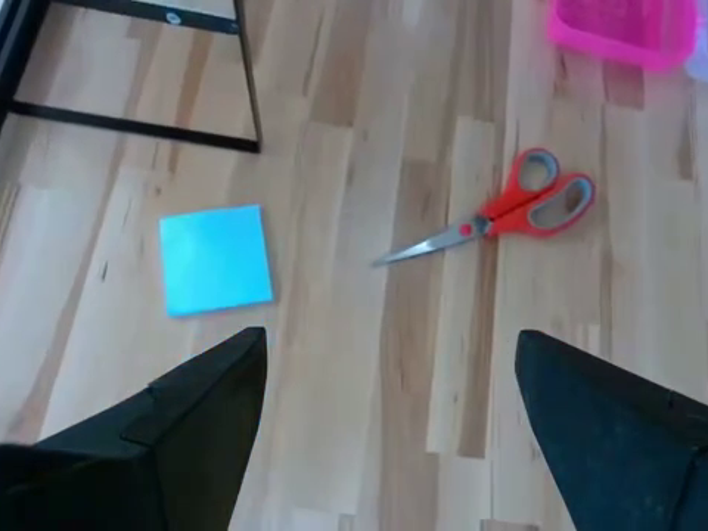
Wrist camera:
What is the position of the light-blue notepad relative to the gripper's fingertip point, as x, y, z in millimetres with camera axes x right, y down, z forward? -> [-119, -19, 254]
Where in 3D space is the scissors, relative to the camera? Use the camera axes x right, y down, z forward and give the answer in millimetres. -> [155, -58, 401]
